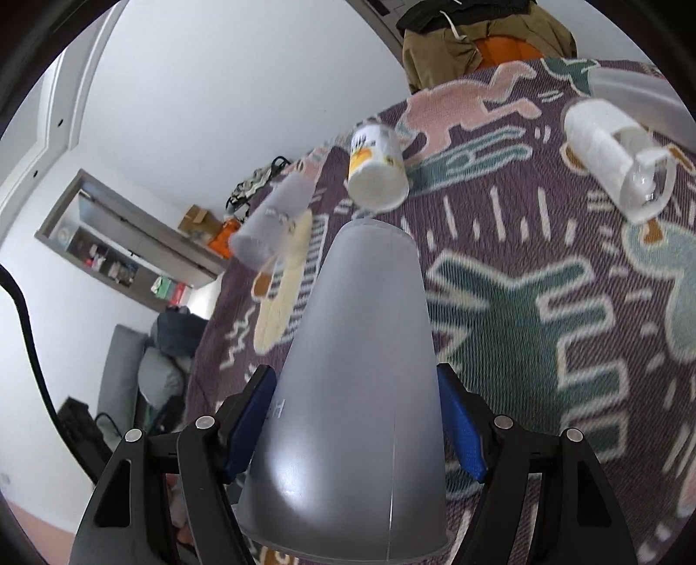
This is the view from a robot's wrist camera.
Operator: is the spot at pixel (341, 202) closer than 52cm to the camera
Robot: yes
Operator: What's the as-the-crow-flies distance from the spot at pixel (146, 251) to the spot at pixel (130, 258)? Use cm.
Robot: around 78.0cm
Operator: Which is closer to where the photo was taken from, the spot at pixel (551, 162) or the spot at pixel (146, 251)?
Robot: the spot at pixel (551, 162)
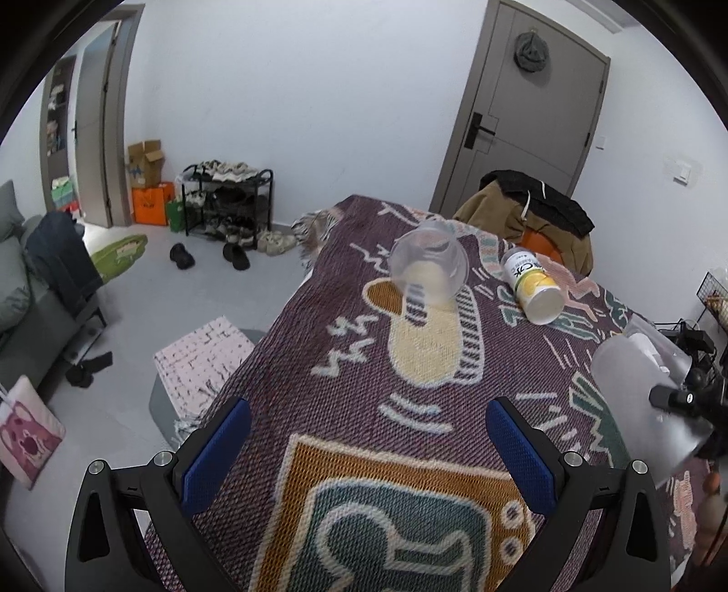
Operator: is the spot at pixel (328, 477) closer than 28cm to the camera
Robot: yes
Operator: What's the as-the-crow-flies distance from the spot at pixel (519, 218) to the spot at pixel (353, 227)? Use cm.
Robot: around 83.6cm
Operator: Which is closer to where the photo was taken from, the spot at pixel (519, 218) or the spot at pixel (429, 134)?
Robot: the spot at pixel (519, 218)
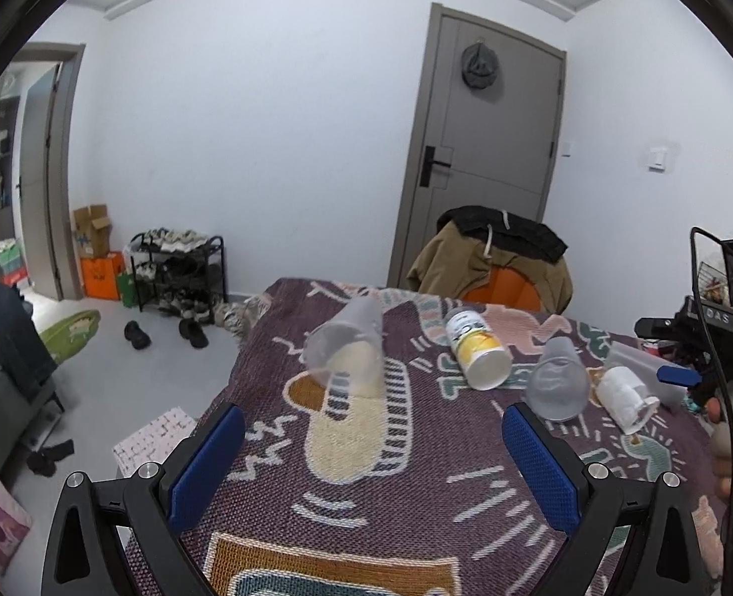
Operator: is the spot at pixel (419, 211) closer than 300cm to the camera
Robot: yes
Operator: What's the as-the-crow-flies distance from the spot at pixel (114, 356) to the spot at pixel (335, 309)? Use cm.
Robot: around 159.4cm
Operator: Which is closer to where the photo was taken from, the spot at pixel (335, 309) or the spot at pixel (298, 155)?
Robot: the spot at pixel (335, 309)
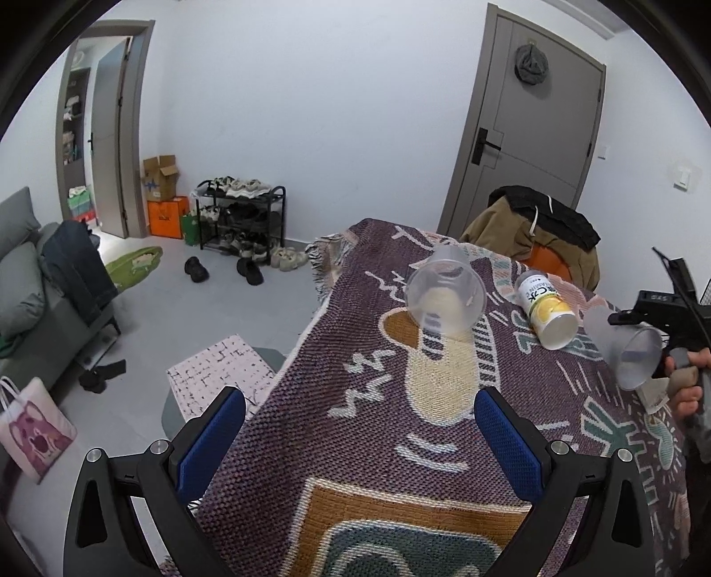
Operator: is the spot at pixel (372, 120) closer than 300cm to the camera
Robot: yes
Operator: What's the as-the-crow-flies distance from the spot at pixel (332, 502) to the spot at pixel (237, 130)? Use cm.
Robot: around 202.2cm
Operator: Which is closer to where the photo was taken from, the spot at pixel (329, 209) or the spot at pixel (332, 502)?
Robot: the spot at pixel (332, 502)
